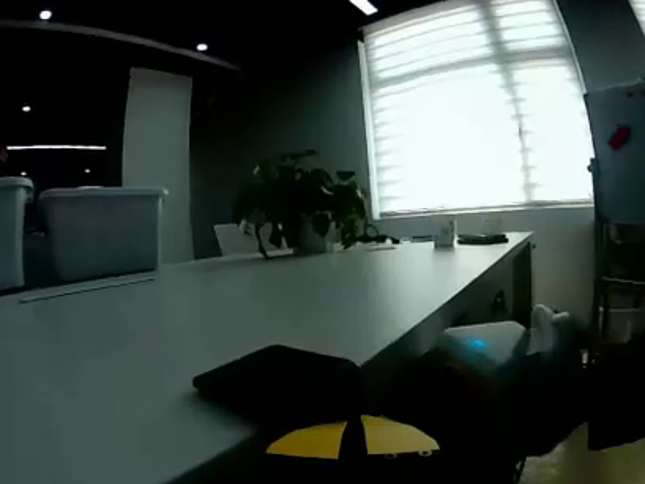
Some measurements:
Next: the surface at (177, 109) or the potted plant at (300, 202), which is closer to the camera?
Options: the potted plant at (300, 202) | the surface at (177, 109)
the potted plant at (300, 202)
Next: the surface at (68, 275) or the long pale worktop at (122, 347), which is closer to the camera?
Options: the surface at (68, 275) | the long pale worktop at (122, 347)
the long pale worktop at (122, 347)
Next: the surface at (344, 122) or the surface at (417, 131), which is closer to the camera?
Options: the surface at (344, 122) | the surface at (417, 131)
the surface at (417, 131)
